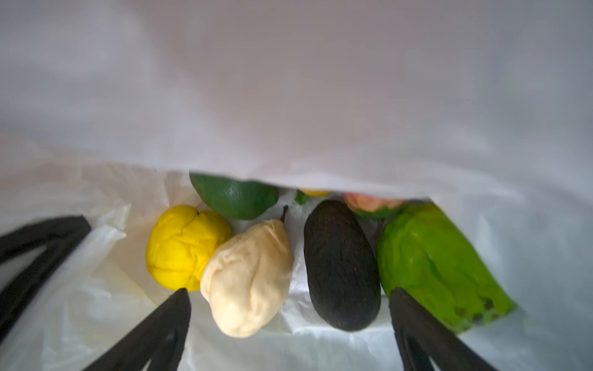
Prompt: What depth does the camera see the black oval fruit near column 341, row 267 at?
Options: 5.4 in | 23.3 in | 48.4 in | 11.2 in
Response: 5.4 in

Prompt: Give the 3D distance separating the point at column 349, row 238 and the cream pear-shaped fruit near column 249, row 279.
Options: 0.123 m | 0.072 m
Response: 0.072 m

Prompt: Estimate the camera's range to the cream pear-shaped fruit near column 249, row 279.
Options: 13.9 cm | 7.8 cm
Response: 13.9 cm

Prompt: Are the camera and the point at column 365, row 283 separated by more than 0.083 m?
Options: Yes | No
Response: Yes

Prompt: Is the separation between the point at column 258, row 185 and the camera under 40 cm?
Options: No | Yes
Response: Yes

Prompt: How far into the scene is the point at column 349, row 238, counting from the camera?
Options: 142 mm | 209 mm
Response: 142 mm

